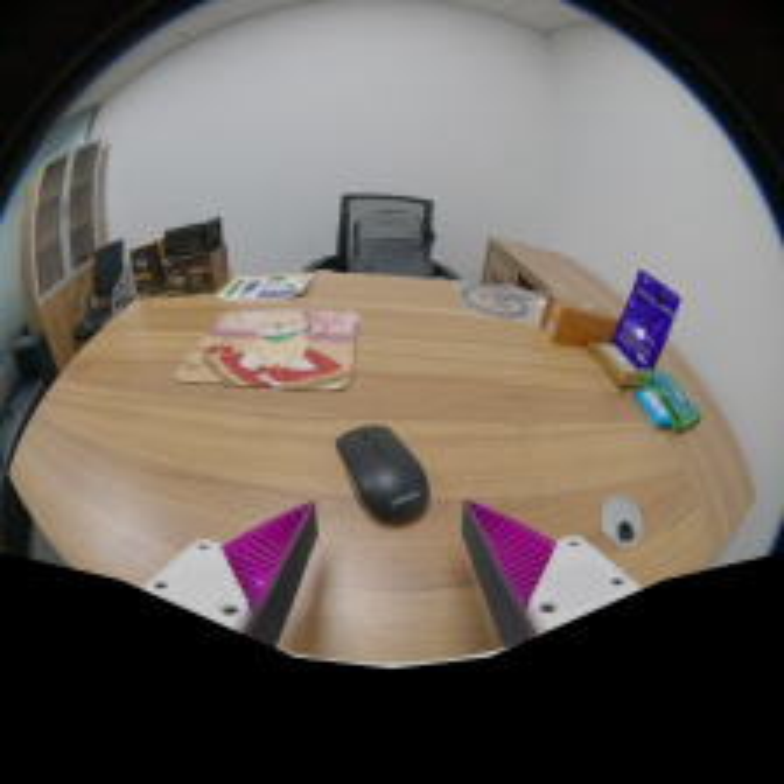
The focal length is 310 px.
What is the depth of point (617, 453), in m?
0.317
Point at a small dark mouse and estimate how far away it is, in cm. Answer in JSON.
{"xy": [390, 484], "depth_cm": 24.1}
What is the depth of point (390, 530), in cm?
23.8
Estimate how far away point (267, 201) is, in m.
1.449
